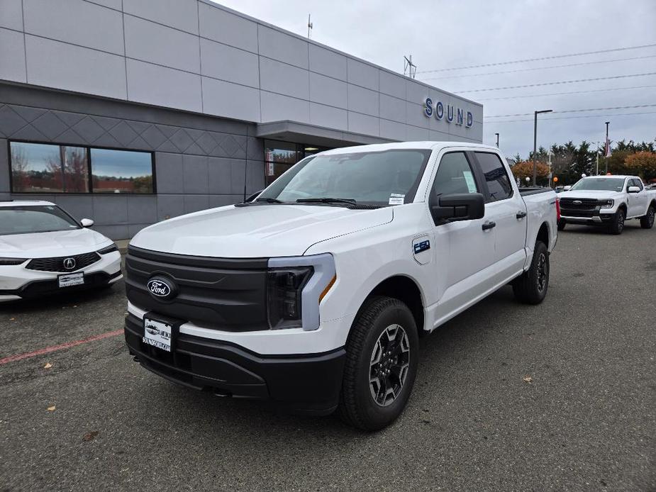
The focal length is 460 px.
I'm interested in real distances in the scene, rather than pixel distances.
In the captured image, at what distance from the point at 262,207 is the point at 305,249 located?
1.34m

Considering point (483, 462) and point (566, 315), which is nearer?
point (483, 462)

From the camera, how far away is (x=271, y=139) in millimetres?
17359

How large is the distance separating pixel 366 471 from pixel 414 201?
5.92ft

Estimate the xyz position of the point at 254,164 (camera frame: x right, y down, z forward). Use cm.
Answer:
(-271, -302, 1700)

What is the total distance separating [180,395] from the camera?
11.2 ft

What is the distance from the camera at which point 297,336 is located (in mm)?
2371

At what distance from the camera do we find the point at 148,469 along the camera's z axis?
2.52 meters

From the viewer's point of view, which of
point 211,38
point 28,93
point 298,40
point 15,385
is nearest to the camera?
point 15,385

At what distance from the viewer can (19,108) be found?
37.6 ft

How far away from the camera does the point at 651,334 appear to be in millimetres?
4648

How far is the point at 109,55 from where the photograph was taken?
41.7 feet

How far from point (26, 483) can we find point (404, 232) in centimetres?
257

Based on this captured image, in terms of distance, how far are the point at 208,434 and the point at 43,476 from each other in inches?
35.0

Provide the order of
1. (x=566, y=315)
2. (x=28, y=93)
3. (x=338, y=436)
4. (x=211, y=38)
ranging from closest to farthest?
(x=338, y=436) < (x=566, y=315) < (x=28, y=93) < (x=211, y=38)

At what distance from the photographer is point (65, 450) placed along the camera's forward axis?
2.73 meters

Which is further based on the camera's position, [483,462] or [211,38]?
[211,38]

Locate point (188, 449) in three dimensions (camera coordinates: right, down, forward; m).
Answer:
(-0.83, 1.21, 2.72)

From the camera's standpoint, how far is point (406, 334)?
3020mm

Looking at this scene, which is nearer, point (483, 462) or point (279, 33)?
point (483, 462)

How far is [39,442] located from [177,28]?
1417 cm

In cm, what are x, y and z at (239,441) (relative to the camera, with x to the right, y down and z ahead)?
(-54, 119, 279)

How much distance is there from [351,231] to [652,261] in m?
8.78
